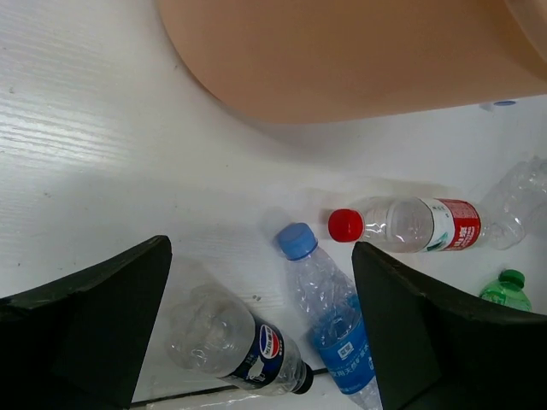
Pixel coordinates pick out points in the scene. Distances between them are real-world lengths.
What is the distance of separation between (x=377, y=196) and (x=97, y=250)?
0.28m

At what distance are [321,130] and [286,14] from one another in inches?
7.63

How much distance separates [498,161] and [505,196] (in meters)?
0.06

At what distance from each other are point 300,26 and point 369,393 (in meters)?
0.33

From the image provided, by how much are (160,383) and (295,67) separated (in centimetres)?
26.2

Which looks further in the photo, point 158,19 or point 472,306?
point 158,19

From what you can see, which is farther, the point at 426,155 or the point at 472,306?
the point at 426,155

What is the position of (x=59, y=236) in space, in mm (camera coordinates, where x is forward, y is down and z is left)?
(229, 19, 147)

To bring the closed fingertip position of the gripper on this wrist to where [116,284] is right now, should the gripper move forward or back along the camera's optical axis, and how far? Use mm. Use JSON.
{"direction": "back", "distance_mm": 49}

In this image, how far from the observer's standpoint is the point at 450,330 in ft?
0.22

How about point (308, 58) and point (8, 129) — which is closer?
point (308, 58)

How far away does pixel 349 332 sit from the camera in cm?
31.6

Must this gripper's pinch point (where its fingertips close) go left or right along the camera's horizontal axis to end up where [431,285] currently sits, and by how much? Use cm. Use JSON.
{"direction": "right", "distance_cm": 4.9}

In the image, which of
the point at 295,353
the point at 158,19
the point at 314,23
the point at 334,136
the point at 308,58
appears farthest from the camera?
the point at 334,136

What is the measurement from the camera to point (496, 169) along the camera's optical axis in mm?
500

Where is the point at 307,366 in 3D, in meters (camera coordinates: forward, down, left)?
(0.316, 0.150, -0.032)

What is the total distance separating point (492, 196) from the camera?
50.3cm

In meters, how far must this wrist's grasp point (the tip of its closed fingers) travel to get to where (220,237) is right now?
0.14

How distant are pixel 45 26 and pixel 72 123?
6.2cm

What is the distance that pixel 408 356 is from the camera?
8.7 cm

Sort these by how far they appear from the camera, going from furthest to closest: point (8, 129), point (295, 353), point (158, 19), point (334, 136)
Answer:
point (334, 136) > point (295, 353) > point (158, 19) > point (8, 129)

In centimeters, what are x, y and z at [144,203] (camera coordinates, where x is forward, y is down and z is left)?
(25.5, -0.3, 9.9)

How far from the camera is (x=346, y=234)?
308 millimetres

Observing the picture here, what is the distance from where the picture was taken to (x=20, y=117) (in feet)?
0.70

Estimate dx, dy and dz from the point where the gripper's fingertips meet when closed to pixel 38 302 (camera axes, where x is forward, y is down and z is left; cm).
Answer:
(-7.6, 0.4, 4.6)

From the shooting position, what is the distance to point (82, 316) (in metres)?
0.08

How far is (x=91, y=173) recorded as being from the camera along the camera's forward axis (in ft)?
0.77
